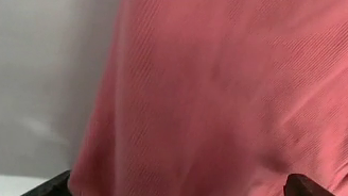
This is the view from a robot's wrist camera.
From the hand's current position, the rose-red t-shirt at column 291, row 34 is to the right.
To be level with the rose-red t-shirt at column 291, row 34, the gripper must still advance 1.2 centimetres.
